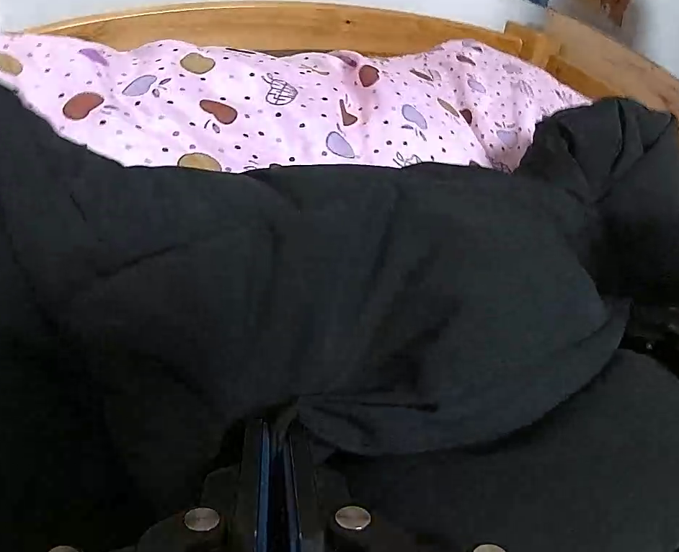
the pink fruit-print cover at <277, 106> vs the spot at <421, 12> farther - The spot at <421, 12>.
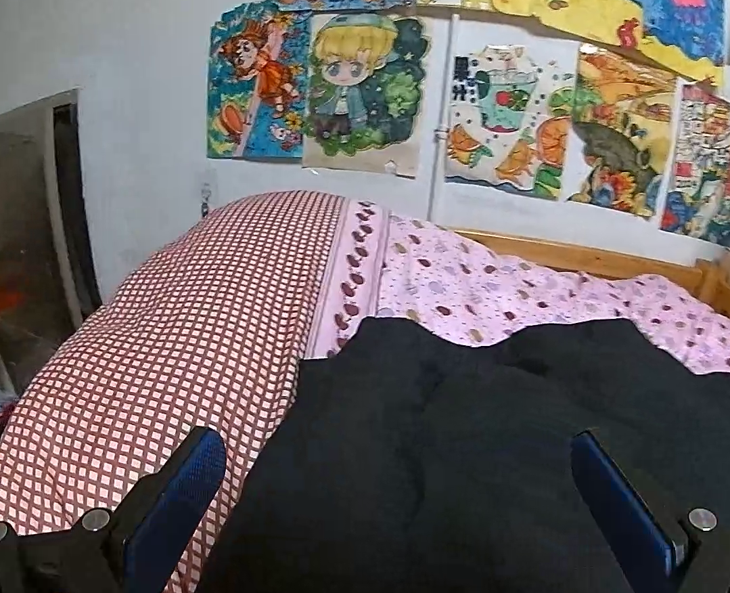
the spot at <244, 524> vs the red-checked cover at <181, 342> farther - The red-checked cover at <181, 342>.
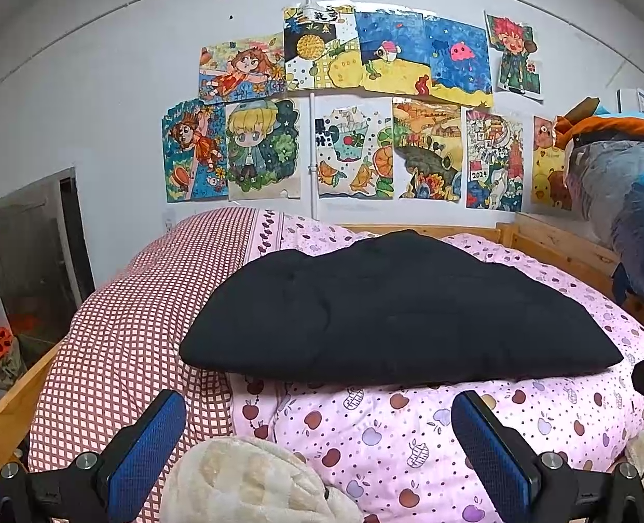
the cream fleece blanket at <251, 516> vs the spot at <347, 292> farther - The spot at <347, 292>.
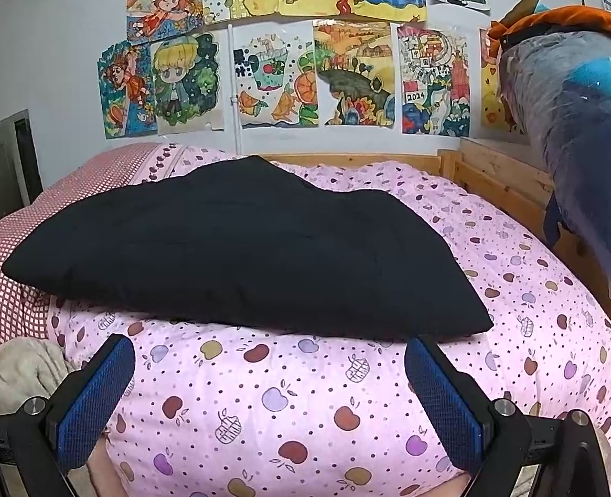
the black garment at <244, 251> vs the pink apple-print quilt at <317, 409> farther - The black garment.
